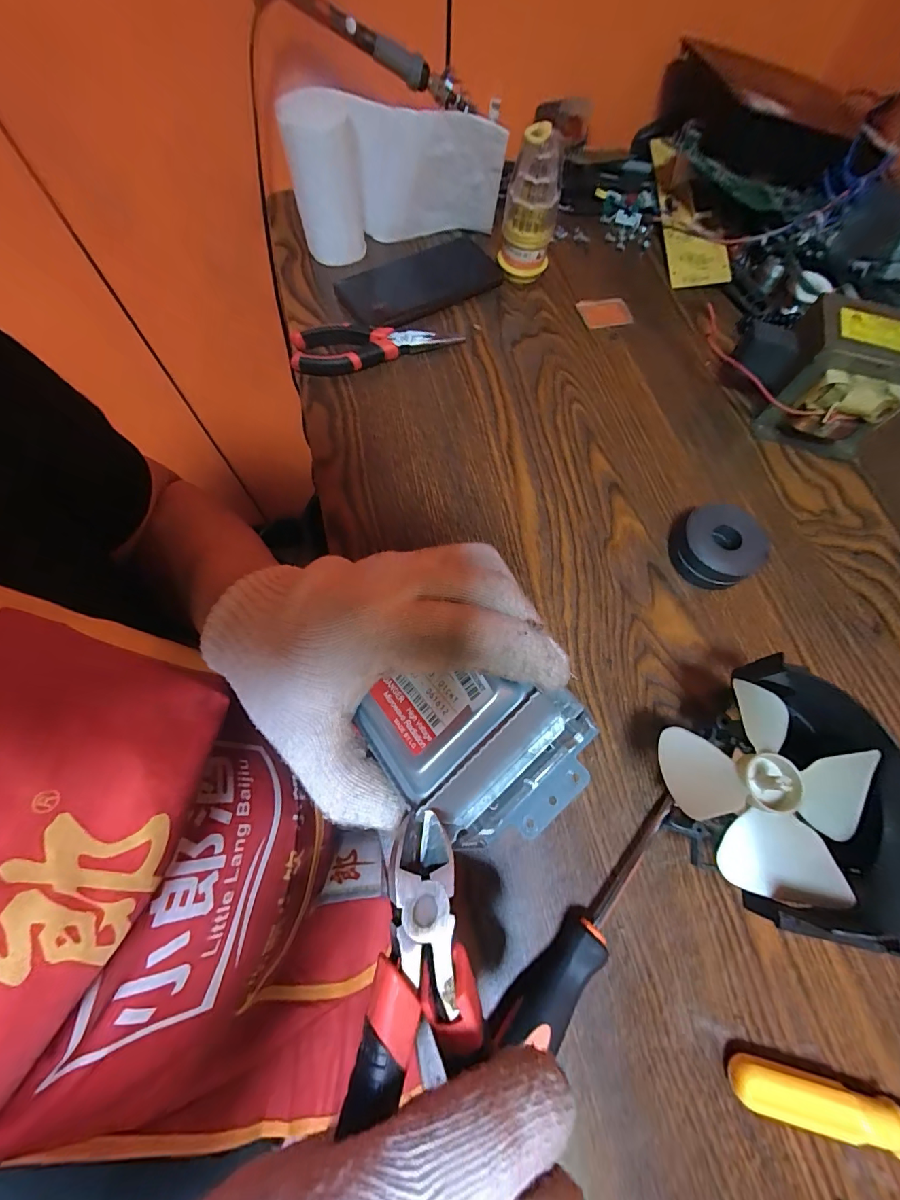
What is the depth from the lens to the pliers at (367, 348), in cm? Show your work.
Edges: (291, 343), (463, 343)
Actual size across the view ~ 16.1 cm
Size in pixels = 463 - 291 = 172 px
Focal length ~ 430 px
Distance from the camera = focal length * actual size / size in pixels = 430 * 16.1 / 172 = 40.3 cm
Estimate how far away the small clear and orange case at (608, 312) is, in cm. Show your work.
Edges: (579, 316), (631, 312)
Actual size across the view ~ 5.3 cm
Size in pixels = sqrt((631 - 579)**2 + (316 - 312)**2) = 52 px
Distance from the camera = focal length * actual size / size in pixels = 430 * 5.3 / 52 = 43.8 cm
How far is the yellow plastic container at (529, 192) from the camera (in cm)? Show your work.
Edges: (546, 120), (518, 283)
Actual size across the view ~ 15.5 cm
Size in pixels = sqrt((546 - 518)**2 + (283 - 120)**2) = 165 px
Distance from the camera = focal length * actual size / size in pixels = 430 * 15.5 / 165 = 40.4 cm
